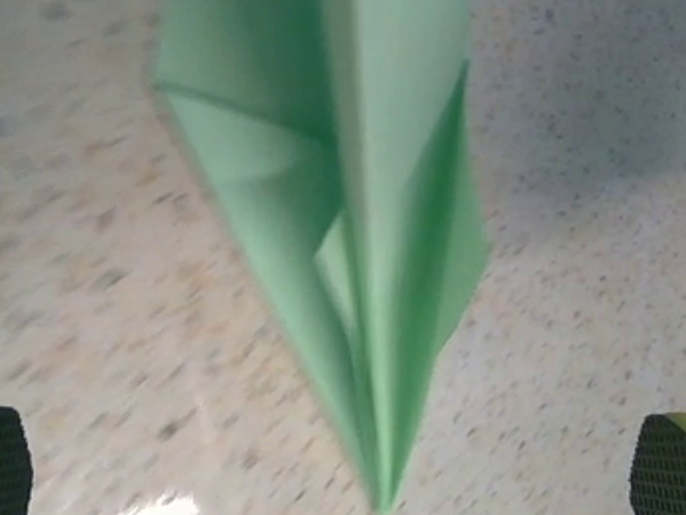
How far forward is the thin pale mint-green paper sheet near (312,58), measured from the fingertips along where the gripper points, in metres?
Along where the gripper points, the separation between its tips and the thin pale mint-green paper sheet near (312,58) is 0.116m.

